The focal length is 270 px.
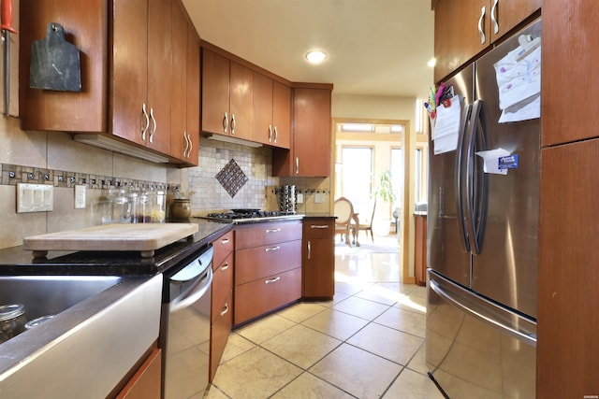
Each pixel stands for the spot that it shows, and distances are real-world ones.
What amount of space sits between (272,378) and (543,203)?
1.54m

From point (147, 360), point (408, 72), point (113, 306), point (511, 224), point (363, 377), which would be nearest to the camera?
point (113, 306)

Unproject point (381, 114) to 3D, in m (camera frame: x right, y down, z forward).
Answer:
(1.02, -1.06, 3.31)

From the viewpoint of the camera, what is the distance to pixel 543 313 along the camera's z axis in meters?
0.87

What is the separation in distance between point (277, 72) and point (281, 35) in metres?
0.61

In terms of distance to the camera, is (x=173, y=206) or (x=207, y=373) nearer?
(x=207, y=373)

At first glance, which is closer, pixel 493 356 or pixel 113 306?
pixel 113 306

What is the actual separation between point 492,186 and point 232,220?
1.60 meters

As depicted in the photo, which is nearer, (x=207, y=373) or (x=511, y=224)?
(x=511, y=224)

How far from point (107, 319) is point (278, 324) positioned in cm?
185

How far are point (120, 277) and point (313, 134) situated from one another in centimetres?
249

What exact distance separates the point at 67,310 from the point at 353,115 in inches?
128

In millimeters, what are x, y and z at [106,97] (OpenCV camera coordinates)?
(-781, -412, 1074)

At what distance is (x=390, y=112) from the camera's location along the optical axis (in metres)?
3.32

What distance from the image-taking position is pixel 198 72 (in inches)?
83.3

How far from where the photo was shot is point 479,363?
118 centimetres

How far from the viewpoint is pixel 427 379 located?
1.53 m

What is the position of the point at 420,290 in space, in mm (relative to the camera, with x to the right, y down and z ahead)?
(1380, 1033, 3025)

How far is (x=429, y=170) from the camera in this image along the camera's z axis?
1.62 meters

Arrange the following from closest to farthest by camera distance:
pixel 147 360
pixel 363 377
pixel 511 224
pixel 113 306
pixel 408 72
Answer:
pixel 113 306 → pixel 147 360 → pixel 511 224 → pixel 363 377 → pixel 408 72

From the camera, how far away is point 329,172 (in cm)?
305

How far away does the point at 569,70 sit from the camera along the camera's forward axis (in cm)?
80

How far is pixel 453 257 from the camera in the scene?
4.51 ft
